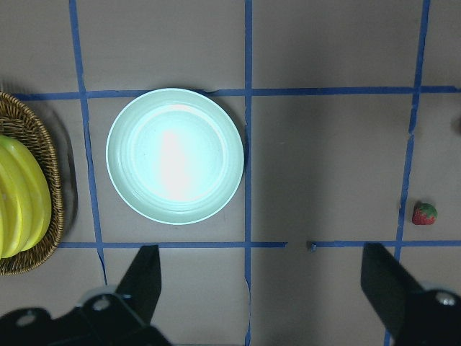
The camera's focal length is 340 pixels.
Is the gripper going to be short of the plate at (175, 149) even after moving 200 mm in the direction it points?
yes

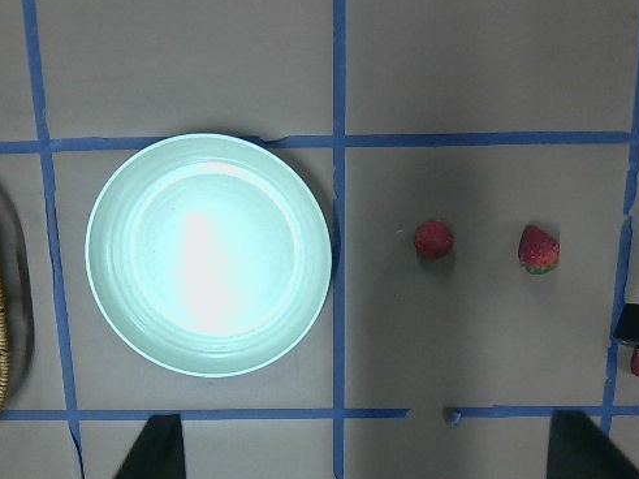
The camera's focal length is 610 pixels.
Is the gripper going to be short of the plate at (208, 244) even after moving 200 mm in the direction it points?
yes

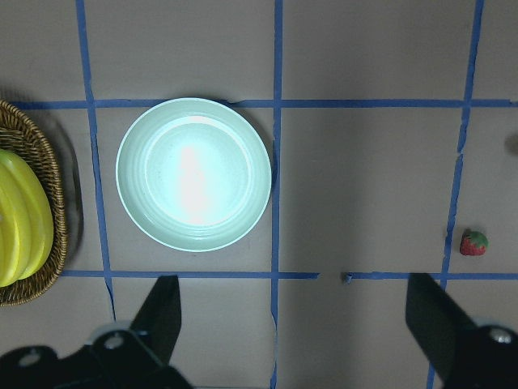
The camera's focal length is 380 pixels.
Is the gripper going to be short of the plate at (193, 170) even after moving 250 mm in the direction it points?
yes

